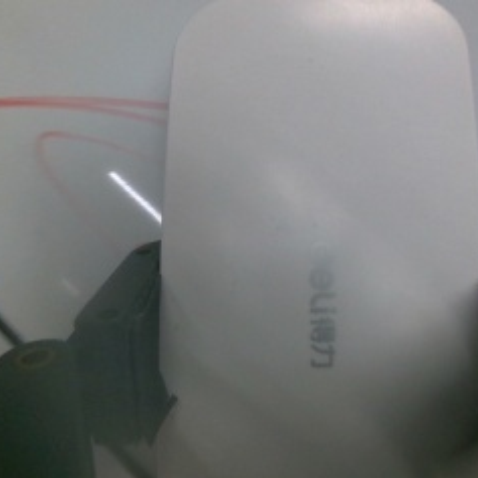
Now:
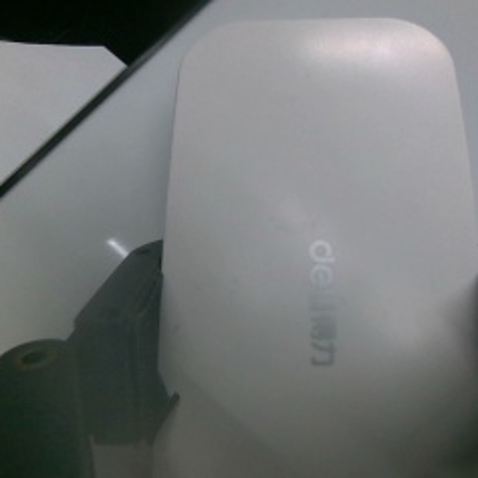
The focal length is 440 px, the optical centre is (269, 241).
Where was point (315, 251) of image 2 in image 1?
moved
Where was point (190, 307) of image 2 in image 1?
moved
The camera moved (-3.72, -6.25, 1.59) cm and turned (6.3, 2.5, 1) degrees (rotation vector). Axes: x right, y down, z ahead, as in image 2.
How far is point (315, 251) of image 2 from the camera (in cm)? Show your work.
Match in image 1: it moved, so can't triangulate
Depth: about 8.1 cm
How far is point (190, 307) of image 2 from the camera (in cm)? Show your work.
Match in image 1: it moved, so can't triangulate
Depth: about 8.0 cm
